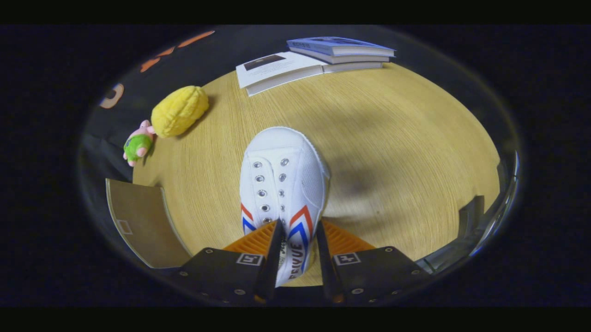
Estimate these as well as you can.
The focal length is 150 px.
the surface at <364, 290> distance from lens: 0.046 m.
the surface at <393, 194> z-depth: 0.129 m.
camera range to the surface at <223, 289>: 0.053 m.
the surface at <191, 281>-to-surface at <368, 216> depth gap: 0.081 m.
